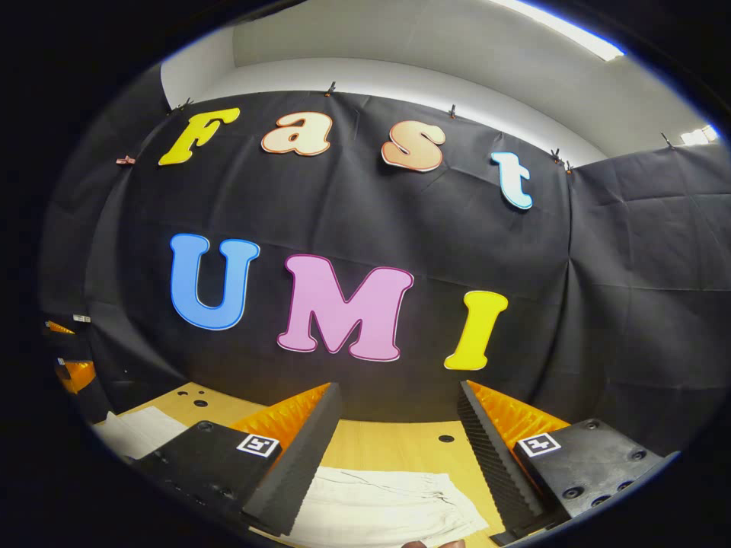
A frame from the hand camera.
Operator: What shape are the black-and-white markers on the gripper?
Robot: square
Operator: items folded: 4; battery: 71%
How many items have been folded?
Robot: 4 items
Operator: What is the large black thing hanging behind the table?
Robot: a cloth backdrop
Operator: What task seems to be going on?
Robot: handling a white cloth or garment
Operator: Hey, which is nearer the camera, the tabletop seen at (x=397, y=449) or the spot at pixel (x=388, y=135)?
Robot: the tabletop seen at (x=397, y=449)
